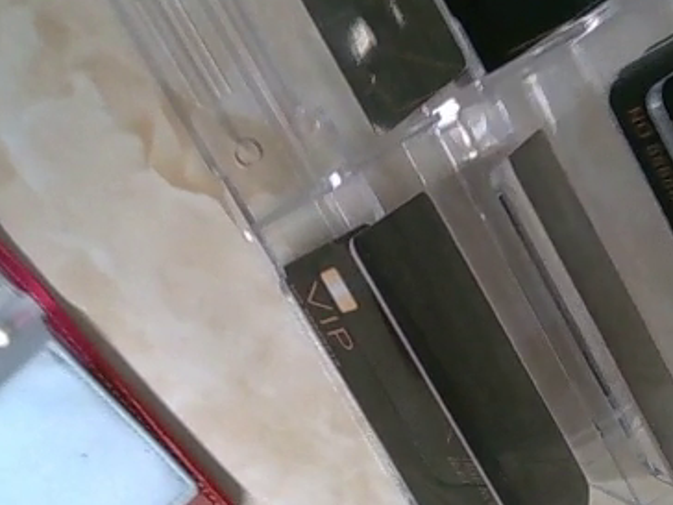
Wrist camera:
### Range to the spot at pixel (239, 115)? Tell me briefly.
It's 19.6 centimetres away.

### The spot at pixel (538, 339) to the spot at pixel (28, 491), how far? Tell me briefly.
Roughly 14.2 centimetres in a straight line.

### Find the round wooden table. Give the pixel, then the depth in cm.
I can't tell, because I don't see any round wooden table.

